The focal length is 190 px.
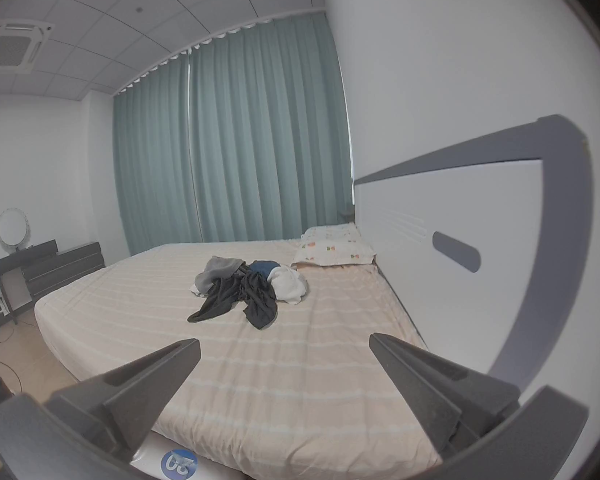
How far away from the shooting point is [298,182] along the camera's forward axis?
1802 mm

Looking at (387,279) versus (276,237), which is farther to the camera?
(276,237)

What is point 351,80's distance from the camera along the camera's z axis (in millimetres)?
1099

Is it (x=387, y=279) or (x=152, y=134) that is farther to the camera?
(x=152, y=134)

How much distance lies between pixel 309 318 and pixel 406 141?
60.7 cm

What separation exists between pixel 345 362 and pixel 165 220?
2561 mm

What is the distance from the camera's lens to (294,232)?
1.928 m

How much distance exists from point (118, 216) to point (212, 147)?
78.25 inches

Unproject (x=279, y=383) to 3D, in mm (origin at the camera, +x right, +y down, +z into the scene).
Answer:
(-37, 303, 336)

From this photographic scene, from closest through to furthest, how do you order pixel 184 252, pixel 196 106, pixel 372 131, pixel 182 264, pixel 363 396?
1. pixel 363 396
2. pixel 372 131
3. pixel 182 264
4. pixel 184 252
5. pixel 196 106

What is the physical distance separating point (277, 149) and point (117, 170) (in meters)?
2.553

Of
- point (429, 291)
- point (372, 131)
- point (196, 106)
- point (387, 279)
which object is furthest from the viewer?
point (196, 106)

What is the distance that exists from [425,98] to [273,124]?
65.32 inches

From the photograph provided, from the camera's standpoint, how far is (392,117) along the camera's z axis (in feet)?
1.822

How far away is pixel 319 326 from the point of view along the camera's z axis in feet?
1.719

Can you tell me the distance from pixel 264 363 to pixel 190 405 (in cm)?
19.1

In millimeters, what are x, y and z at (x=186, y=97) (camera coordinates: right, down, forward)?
(-1292, -1706, 1655)

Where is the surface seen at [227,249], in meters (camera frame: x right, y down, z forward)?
(-0.571, 0.076, 1.412)

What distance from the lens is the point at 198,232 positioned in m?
2.053

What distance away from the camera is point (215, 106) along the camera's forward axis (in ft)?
5.458

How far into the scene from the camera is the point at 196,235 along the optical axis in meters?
2.069

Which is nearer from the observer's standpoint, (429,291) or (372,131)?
(429,291)

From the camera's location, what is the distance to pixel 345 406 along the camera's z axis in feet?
0.909
